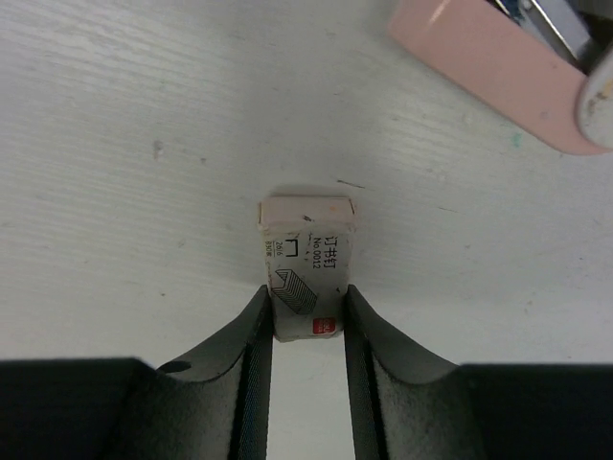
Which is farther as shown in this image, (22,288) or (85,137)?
(22,288)

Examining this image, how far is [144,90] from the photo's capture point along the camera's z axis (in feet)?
0.355

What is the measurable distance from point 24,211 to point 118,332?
0.229 feet

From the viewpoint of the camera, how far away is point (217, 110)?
11.1 centimetres

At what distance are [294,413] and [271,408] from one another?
14 millimetres

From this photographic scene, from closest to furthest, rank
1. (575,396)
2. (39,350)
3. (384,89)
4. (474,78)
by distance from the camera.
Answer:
1. (575,396)
2. (474,78)
3. (384,89)
4. (39,350)

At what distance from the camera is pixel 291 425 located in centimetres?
22.9

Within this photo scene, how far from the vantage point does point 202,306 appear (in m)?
0.165

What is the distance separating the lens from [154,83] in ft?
0.351

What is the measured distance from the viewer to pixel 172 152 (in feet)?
0.394

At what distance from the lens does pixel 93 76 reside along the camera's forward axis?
0.348 ft

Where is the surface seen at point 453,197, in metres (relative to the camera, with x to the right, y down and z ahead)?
(0.047, -0.013, 0.128)

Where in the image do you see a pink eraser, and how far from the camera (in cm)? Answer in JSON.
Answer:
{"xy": [488, 72], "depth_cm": 8.2}

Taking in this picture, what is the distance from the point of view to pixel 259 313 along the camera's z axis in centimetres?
11.1

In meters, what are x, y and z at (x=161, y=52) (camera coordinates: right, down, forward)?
(-0.042, -0.050, 0.102)

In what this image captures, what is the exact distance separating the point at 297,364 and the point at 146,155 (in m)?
0.123

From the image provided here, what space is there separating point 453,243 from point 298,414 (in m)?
0.144

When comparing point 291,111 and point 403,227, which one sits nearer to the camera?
point 291,111
